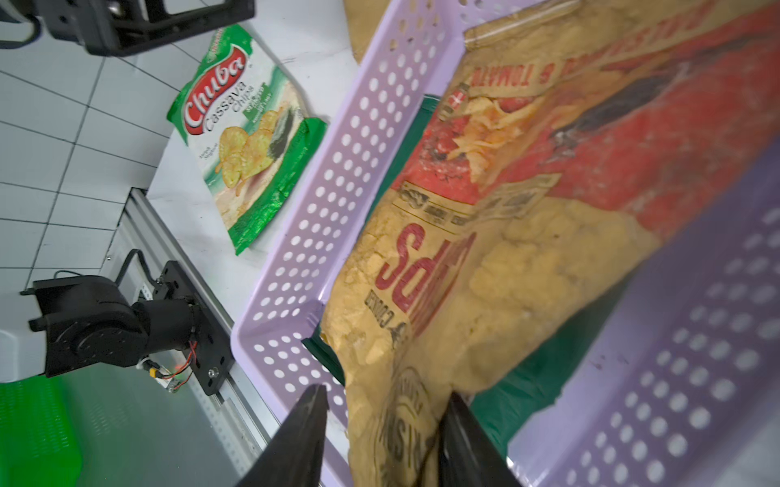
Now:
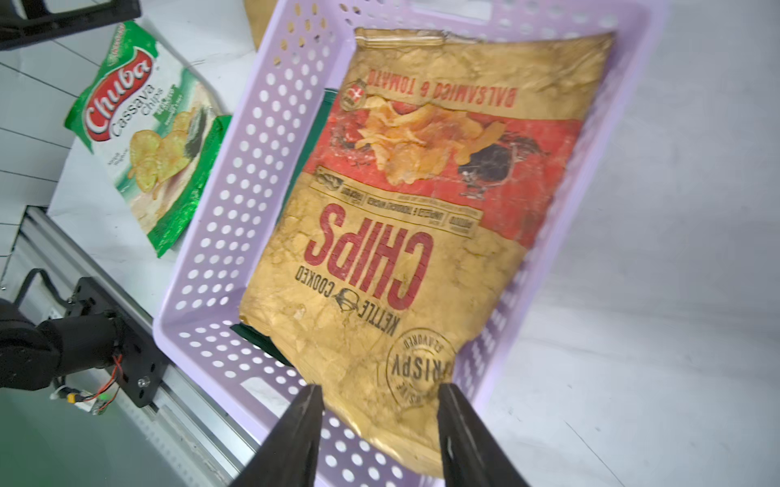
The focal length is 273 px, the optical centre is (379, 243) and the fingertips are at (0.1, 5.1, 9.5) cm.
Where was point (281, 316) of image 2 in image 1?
[343, 342]
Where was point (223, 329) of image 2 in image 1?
[293, 344]
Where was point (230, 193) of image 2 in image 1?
[317, 206]
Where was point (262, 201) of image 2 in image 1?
[345, 214]
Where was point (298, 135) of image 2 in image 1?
[390, 145]
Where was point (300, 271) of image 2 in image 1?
[370, 295]
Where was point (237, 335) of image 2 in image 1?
[306, 350]
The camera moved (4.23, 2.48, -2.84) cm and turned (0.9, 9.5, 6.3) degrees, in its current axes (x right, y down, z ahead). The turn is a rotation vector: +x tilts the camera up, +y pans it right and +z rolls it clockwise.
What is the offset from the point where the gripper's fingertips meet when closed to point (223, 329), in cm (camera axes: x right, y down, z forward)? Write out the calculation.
In image 1: (293, 344)
Lens distortion: small
Corrected for the turn = (293, 344) rotated by (-0.9, -9.5, -6.3) degrees = (252, 368)
Parallax in y = 368 - 329 = 39 px
Pixels from centre = 368 - 243 = 125 px
Depth = (focal length · move down - pixels from centre · move ahead) / parallax = (273 · 2.48 - 125 · (-2.84)) / 39 = (677.04 - (-355)) / 39 = 1032.04 / 39 = 26.5 cm
Right of the camera ≈ -15.2 cm
Down from the camera ≈ 7.8 cm
Offset = (right, down, depth) - fingertips = (-15.2, 7.8, 26.5) - (0.1, 5.1, 9.5) = (-15.3, 2.7, 17.0) cm
Between the fingers? no
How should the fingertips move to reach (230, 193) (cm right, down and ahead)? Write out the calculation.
In image 1: (317, 206)
Lens distortion: small
Corrected for the turn = (317, 206) rotated by (-0.9, -9.5, -6.3) degrees = (264, 218)
Parallax in x = 264 - 230 = 34 px
Pixels from centre = 264 - 379 = -115 px
Depth = (focal length · move right - pixels from centre · move ahead) / parallax = (273 · 4.23 - (-115) · (-2.84)) / 34 = (1154.79 - 326.6) / 34 = 828.19 / 34 = 24.4 cm
Right of the camera ≈ -13.3 cm
Down from the camera ≈ -4.2 cm
Offset = (right, down, depth) - fingertips = (-13.3, -4.2, 24.4) - (0.1, 5.1, 9.5) = (-13.4, -9.3, 14.9) cm
Between the fingers? no
